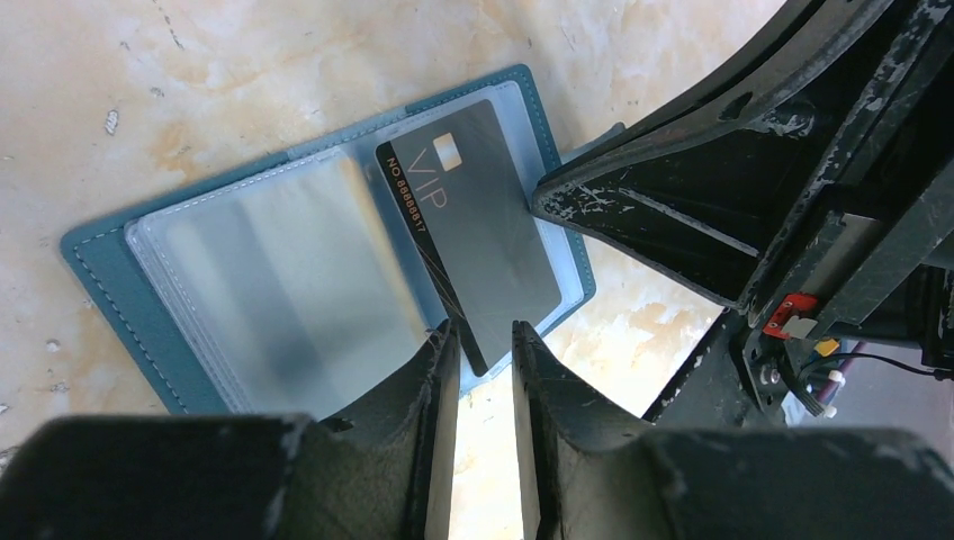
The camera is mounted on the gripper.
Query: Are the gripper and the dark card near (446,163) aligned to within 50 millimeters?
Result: Yes
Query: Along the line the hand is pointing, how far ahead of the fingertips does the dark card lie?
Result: 53 millimeters
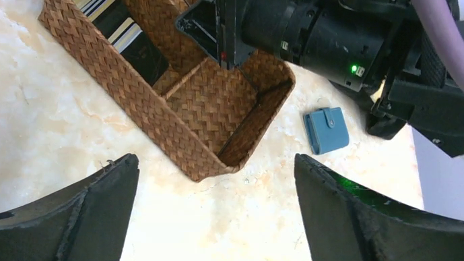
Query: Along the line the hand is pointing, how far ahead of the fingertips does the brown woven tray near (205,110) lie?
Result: 192 millimeters
